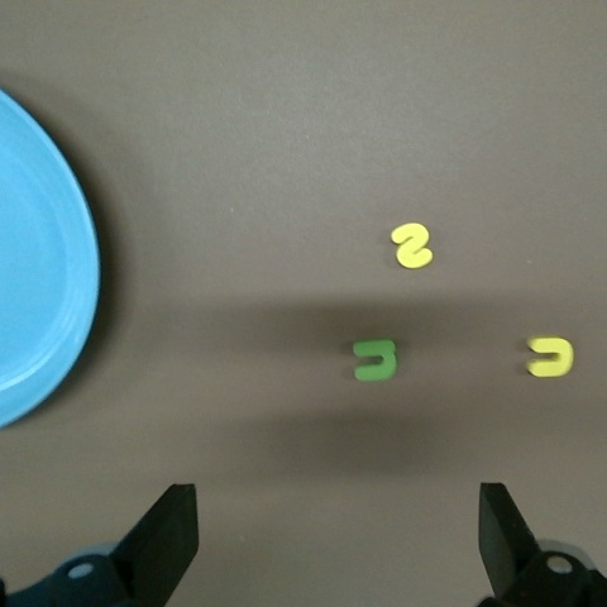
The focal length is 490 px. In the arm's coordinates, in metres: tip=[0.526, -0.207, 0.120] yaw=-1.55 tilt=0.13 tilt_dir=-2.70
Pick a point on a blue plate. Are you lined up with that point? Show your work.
Blue plate: at (29, 249)
Where the gripper would land: (340, 371)
Error right in the image ~ -0.163 m
Error up in the image ~ 0.075 m
Image right, in the arm's axes = (cos(yaw), sin(yaw)) = (cos(-1.55), sin(-1.55)) = (0.021, -1.000)
Image up, in the arm's axes = (-sin(yaw), cos(yaw)) = (1.000, 0.021)
Move = error right * image right + error up * image up = -0.163 * (0.021, -1.000) + 0.075 * (1.000, 0.021) = (0.072, 0.165) m
Goal = tip + move = (0.526, -0.207) + (0.072, 0.165) = (0.598, -0.042) m
Distance to move = sqrt(0.072**2 + 0.165**2) = 0.180 m
Lined up (within 0.02 m)? 0.180 >= 0.02, so no
